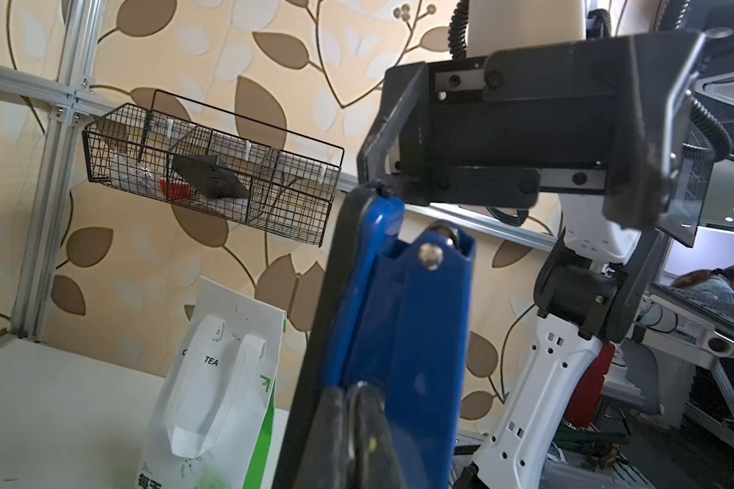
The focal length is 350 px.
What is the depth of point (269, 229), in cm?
60.1
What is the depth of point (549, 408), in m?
0.40
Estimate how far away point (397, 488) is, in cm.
6.3
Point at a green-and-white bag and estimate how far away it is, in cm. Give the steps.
Position in the image: (224, 415)
Endpoints: (158, 395), (261, 427)
Size in pixels = sqrt((261 - 158)^2 + (427 - 395)^2) = 108 px
Actual size: about 11.9 cm
Depth = focal length * actual size / size in pixels = 350 * 11.9 / 108 = 38.6 cm
